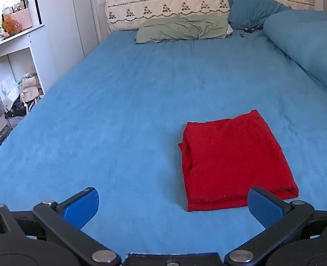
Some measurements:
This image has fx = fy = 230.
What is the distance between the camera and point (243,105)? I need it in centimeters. Roughly 69.7 cm from the viewpoint.
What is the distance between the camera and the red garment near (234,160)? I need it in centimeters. Roughly 47.4 cm from the viewpoint.
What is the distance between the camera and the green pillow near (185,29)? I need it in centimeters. Roughly 142.6 cm from the viewpoint.
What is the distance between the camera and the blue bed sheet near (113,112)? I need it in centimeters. Roughly 74.6 cm from the viewpoint.
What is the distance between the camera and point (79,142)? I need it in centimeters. Roughly 63.0 cm from the viewpoint.
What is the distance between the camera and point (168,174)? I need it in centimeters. Roughly 49.9 cm from the viewpoint.
